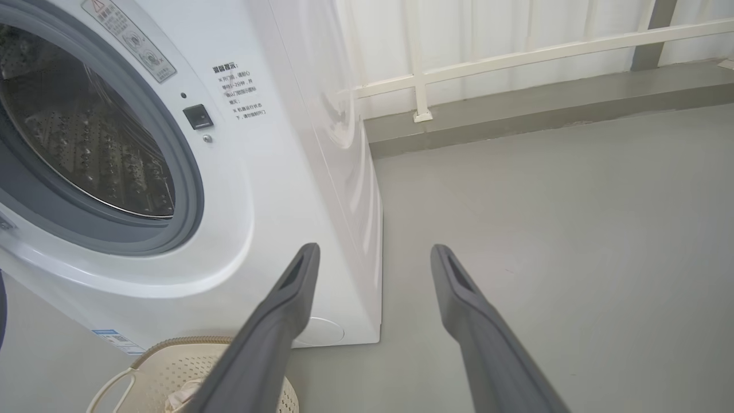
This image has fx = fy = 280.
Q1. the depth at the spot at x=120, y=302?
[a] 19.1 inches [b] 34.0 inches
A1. a

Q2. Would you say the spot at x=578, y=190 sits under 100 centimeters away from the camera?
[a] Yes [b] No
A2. a

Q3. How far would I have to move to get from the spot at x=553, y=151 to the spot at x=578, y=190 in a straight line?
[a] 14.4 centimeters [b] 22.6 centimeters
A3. b

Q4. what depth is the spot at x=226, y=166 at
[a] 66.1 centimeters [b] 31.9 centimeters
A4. b

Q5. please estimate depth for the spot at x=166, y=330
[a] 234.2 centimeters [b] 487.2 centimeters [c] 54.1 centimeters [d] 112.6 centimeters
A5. c

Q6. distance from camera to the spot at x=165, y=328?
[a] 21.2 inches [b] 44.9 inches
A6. a

